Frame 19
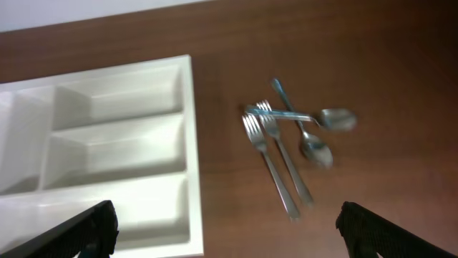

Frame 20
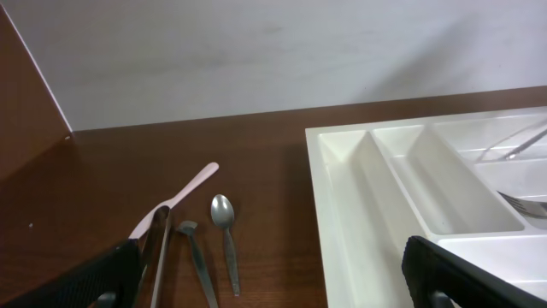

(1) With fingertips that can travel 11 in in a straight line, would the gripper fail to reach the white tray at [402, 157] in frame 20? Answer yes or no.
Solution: Yes
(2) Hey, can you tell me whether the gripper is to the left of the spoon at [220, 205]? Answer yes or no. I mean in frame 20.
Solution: No
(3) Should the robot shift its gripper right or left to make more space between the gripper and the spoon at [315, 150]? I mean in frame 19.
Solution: left
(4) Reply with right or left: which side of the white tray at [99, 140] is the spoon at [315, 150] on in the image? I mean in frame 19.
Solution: right
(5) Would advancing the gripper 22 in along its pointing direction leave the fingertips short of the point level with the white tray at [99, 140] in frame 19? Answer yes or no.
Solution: No
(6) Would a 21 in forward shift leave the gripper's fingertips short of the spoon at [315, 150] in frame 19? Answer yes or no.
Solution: No
